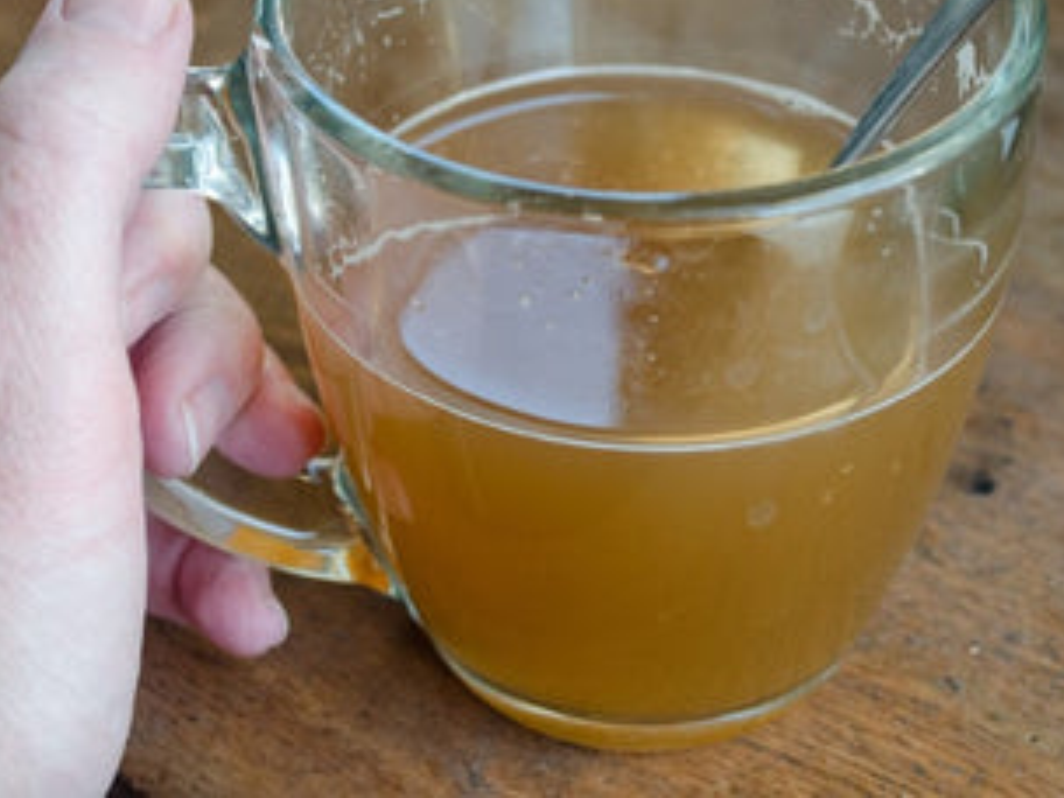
The depth of the glass rim at (x=617, y=201) is 10.4 inches.
Measured across, the mug handle at (x=299, y=498) comes to 0.9 inches.
